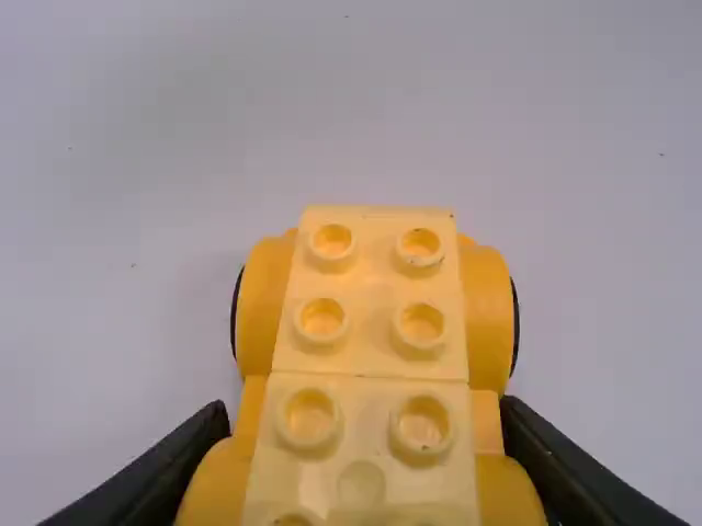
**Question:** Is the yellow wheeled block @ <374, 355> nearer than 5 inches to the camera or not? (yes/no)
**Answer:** Yes.

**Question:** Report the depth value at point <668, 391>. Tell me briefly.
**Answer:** Around 4.1 inches.

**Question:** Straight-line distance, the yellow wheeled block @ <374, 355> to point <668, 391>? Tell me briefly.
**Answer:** Straight line: 3.3 inches.

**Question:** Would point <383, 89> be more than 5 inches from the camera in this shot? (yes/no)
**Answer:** Yes.

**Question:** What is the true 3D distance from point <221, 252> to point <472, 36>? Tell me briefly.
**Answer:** About 6.1 inches apart.

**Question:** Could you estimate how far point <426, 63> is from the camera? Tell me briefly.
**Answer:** About 7.4 inches.

